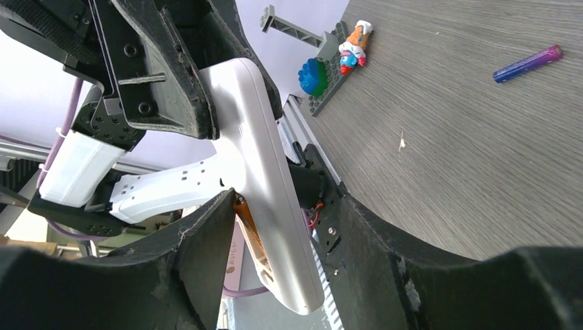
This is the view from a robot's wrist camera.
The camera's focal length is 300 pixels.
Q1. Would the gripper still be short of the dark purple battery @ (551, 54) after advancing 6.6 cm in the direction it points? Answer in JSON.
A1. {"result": true}

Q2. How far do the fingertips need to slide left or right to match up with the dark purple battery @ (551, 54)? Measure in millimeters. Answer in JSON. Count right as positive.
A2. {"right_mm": 188}

